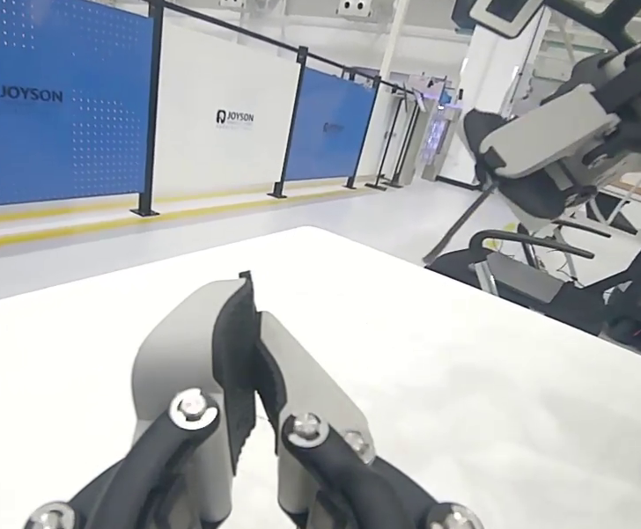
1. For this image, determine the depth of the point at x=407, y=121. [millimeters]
about 4725 mm
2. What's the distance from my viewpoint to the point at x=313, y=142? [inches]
about 146.2 in
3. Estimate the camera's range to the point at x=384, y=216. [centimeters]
about 365.9 cm
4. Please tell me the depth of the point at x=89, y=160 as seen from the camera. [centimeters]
about 211.3 cm
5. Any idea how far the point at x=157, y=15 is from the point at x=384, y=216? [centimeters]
about 220.4 cm
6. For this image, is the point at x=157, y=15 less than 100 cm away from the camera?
no
